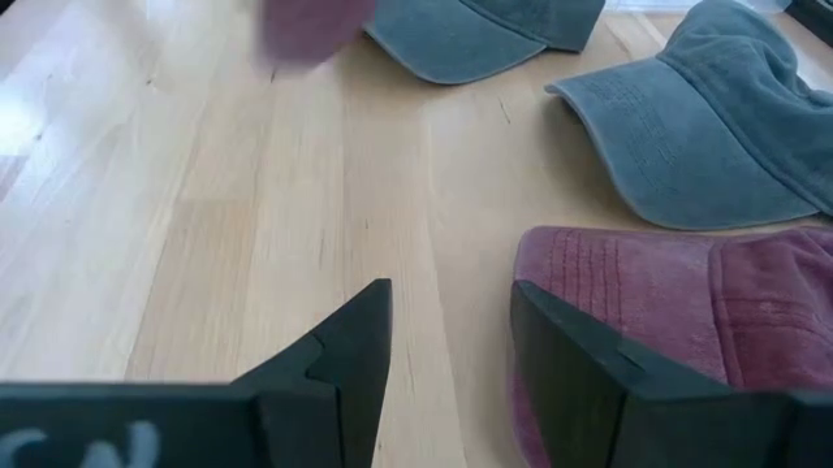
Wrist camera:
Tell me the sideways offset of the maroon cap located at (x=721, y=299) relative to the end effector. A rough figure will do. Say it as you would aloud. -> Right eleven centimetres.
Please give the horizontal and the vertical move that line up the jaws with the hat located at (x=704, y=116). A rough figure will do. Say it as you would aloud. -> Right fifteen centimetres, up four centimetres.
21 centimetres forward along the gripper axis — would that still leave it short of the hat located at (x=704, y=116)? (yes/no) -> No.
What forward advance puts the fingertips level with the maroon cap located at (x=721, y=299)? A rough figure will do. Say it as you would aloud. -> Five centimetres.
